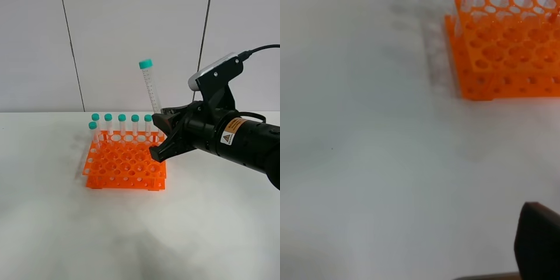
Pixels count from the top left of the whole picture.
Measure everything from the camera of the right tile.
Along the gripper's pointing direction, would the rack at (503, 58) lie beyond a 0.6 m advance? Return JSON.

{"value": false}

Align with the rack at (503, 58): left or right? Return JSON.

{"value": "right"}

